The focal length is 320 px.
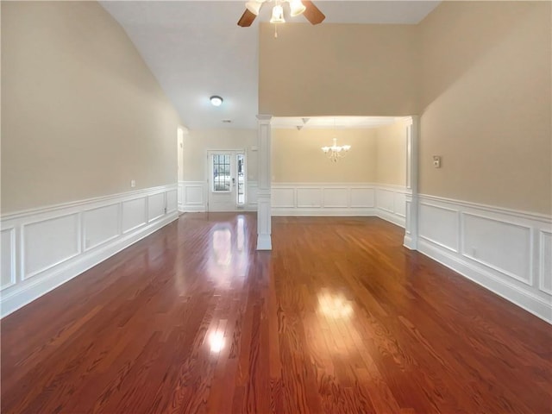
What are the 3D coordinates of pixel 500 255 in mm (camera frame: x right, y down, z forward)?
(2405, 522, 3396)

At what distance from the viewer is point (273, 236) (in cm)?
654

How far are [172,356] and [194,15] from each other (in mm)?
4957

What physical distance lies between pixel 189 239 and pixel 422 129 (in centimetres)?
458

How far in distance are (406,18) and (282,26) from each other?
6.32 ft

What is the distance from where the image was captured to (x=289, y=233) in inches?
271

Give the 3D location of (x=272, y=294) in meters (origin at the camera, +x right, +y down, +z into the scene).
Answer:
(-0.04, 0.93, 3.38)

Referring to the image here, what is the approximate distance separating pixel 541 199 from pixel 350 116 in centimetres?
301

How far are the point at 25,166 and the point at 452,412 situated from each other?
12.9ft

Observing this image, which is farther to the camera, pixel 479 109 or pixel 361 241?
pixel 361 241

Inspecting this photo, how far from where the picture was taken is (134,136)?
578 centimetres

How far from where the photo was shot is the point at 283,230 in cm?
720

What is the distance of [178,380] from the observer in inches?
77.2

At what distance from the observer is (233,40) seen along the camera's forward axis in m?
5.76

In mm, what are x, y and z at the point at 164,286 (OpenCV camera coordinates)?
(-1270, 907, 3607)

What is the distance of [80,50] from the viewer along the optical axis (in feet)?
13.1

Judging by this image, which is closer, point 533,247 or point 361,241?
point 533,247

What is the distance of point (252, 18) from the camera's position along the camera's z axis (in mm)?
3252

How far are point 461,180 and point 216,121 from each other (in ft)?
23.3

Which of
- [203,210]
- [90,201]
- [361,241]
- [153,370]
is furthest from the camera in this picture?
[203,210]

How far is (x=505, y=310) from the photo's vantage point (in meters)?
2.98

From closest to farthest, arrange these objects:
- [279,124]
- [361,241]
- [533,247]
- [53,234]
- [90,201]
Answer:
[533,247]
[53,234]
[90,201]
[361,241]
[279,124]

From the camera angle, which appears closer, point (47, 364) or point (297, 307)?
point (47, 364)
